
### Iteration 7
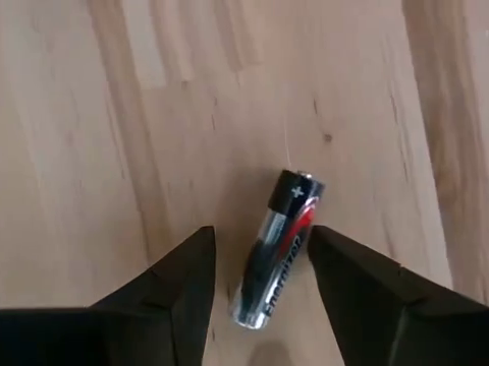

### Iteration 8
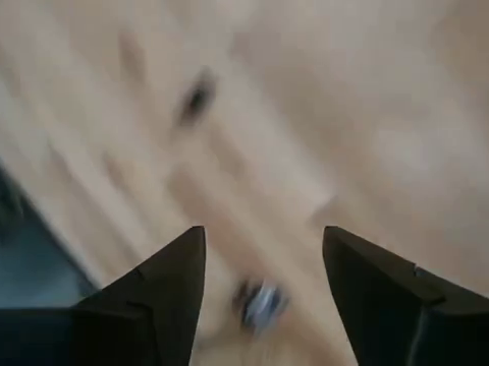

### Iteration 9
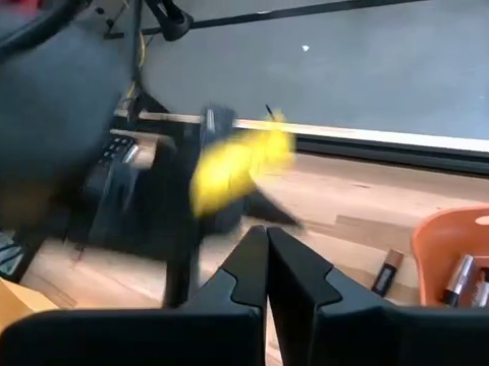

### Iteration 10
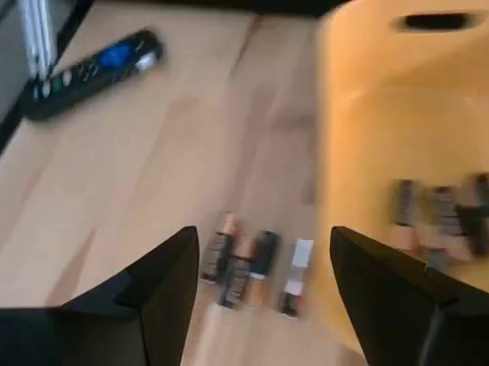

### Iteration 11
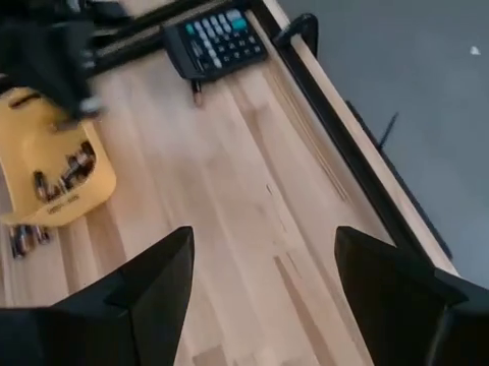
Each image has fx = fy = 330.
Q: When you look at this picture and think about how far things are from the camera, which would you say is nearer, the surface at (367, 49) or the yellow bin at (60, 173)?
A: the yellow bin at (60, 173)
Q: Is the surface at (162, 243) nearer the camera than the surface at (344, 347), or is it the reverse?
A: the surface at (162, 243)
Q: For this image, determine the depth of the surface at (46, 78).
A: 25.3 centimetres
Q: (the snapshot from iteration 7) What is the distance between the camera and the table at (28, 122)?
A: 10.3 centimetres
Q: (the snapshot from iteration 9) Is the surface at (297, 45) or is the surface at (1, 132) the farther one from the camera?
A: the surface at (297, 45)
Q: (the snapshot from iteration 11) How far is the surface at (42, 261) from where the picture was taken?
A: 45.1 centimetres
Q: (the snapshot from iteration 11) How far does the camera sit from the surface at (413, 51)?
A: 148.7 centimetres
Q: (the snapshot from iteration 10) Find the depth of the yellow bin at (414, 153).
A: 23.7 centimetres
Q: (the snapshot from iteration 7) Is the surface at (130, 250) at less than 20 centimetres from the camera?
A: yes
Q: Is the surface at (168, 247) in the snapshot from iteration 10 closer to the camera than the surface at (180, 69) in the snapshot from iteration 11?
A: yes
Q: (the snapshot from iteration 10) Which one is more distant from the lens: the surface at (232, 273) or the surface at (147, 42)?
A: the surface at (147, 42)
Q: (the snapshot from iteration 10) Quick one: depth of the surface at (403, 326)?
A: 6.8 centimetres
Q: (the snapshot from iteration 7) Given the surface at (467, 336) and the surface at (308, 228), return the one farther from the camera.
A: the surface at (308, 228)
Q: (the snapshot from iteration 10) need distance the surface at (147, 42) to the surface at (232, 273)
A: 22.0 centimetres
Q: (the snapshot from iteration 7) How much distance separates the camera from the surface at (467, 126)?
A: 9.5 centimetres
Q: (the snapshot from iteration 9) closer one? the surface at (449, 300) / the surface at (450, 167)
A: the surface at (449, 300)
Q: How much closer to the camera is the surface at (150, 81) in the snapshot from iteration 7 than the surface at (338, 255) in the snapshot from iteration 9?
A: 25.9 centimetres
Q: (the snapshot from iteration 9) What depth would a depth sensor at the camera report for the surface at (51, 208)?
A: 15.2 centimetres
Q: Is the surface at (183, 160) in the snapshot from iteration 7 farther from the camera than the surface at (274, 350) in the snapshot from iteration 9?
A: no
